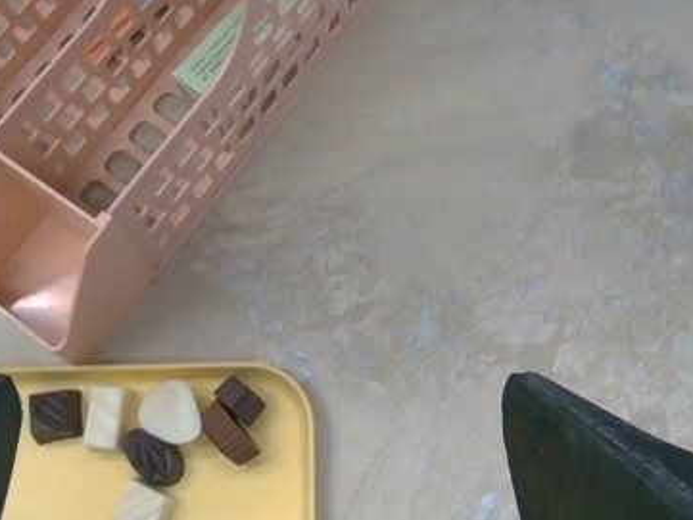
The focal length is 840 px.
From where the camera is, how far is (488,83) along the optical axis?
19.88 inches

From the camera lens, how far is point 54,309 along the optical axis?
0.463 meters

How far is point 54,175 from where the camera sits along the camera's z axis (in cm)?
46.8

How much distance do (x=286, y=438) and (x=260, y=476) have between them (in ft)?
0.080

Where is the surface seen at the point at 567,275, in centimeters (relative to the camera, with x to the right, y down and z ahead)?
(11.7, 0.9, 46.3)

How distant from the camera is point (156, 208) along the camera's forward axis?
43.0 cm

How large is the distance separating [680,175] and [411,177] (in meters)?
0.147

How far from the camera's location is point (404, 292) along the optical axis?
46.3 centimetres

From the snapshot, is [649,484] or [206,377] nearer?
[649,484]

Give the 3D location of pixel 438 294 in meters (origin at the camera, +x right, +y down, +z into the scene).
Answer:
(0.049, 0.019, 0.462)

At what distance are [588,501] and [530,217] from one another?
373 mm

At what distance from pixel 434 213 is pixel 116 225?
0.180m

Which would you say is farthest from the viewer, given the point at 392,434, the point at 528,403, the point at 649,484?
the point at 392,434

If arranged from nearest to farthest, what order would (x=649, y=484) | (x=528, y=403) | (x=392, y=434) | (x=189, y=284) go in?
(x=649, y=484) → (x=528, y=403) → (x=392, y=434) → (x=189, y=284)

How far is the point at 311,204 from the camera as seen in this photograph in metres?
0.483

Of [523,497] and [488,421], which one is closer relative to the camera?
[523,497]

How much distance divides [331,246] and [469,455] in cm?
13.6

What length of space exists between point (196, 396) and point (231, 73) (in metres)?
0.170

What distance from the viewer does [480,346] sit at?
1.479ft

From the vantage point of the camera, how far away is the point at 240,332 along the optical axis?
458 mm

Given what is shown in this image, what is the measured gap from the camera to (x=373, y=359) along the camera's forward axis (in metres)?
0.450

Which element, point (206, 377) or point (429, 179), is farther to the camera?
point (429, 179)

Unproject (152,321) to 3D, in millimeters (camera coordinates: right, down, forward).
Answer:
(-110, 35, 462)
